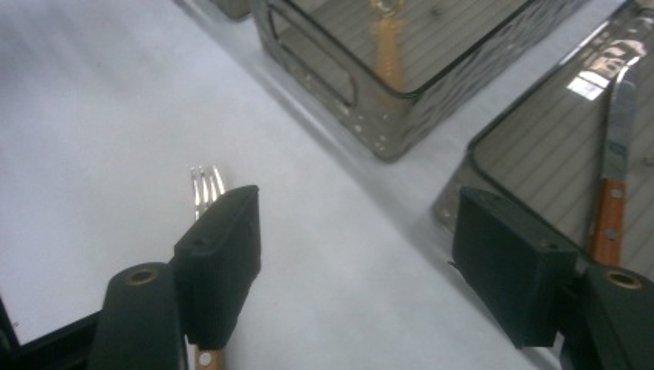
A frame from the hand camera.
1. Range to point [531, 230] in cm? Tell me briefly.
Looks like 7.2 centimeters.
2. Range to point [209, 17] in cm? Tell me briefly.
Looks like 29.4 centimeters.
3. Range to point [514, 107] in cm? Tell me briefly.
Looks like 15.5 centimeters.
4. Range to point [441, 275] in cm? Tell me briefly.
Looks like 20.1 centimeters.
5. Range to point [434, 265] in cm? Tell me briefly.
Looks like 20.3 centimeters.
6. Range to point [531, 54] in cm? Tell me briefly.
Looks like 25.8 centimeters.
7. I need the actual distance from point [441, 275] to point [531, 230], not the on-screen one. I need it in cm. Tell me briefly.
Just about 13.8 centimeters.
